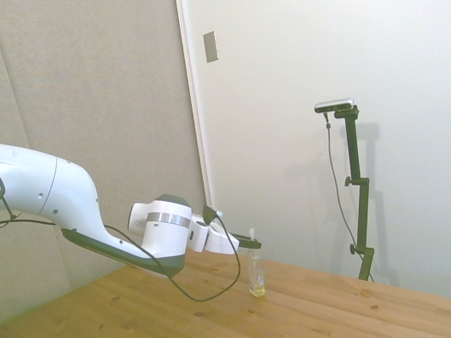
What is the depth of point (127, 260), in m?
0.648
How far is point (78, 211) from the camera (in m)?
0.555
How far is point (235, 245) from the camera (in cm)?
80.3
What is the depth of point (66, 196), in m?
0.538
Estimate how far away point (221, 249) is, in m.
0.795
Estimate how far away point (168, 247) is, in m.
0.702
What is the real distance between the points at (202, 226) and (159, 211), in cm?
12.1
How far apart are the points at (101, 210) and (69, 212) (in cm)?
5.1
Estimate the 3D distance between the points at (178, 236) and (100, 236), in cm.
17.5
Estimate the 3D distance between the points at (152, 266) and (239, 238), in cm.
27.5
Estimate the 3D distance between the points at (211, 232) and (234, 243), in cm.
6.3
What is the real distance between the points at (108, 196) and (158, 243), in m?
0.161
